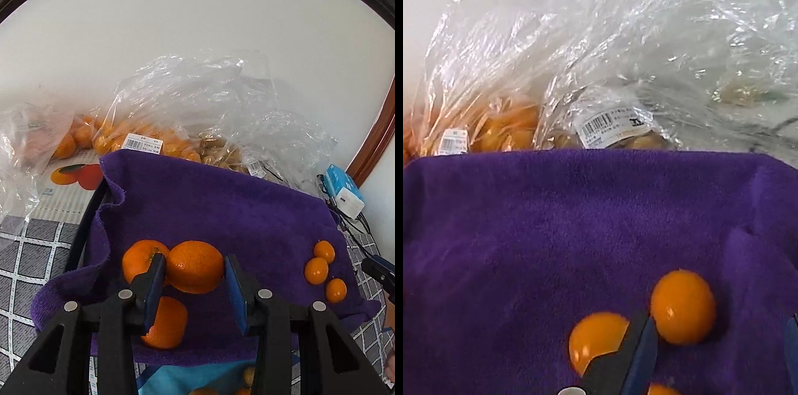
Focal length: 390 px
In this picture, how far from the camera is the small orange at x=682, y=306? Roughly is fine.

166 mm

In this picture, how far from the camera is the surface at x=518, y=72? Roughly is fine.

371 mm

In this picture, how far from the camera is the towel at x=588, y=237? Roughly is fine.

252 mm

In this picture, how far from the camera is the surface at x=720, y=138? Roughly is fine.

262 mm

